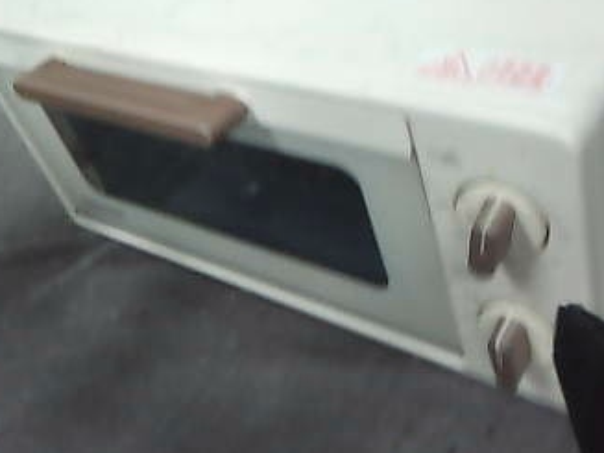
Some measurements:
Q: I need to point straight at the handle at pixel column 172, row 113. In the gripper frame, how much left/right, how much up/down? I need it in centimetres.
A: Move the gripper 3.7 cm left and 5.4 cm down.
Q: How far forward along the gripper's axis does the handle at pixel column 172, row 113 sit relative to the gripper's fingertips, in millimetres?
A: About 246 mm.
